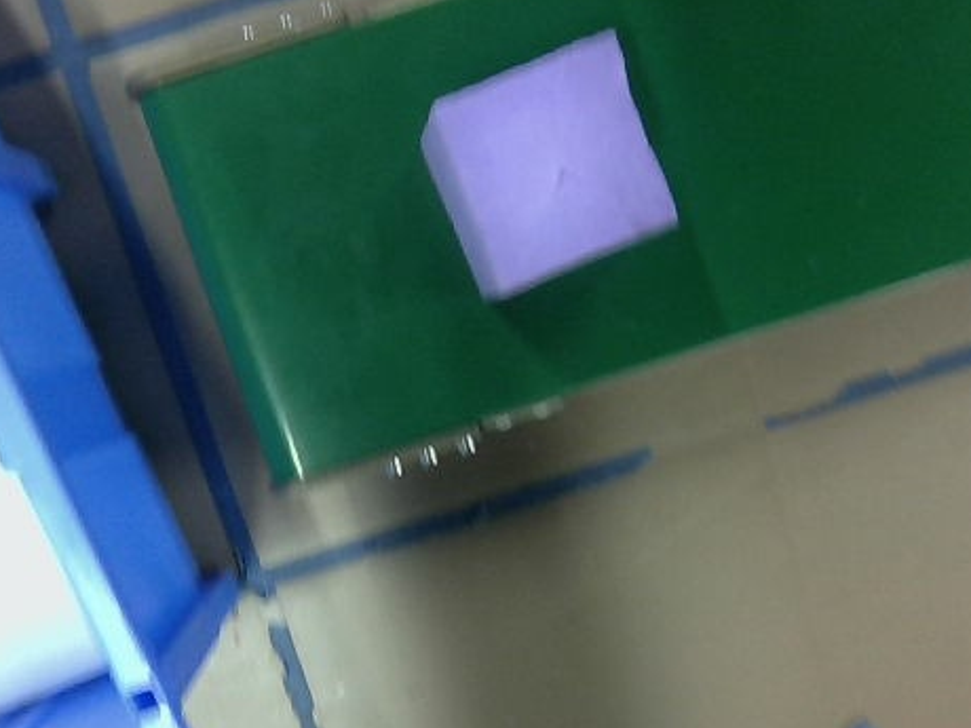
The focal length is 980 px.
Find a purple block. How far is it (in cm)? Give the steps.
Location: (549, 163)
Opposite edges: (445, 210), (642, 128)
Size in the image = √((642 - 445)² + (210 - 128)²) = 213 px
True size ≈ 7.2 cm
Distance from the camera = focal length × true size / size in the image = 980 × 7.2 / 213 = 33.1 cm
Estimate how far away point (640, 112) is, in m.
0.34
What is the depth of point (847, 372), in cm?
43.1
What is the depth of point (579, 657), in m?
0.45
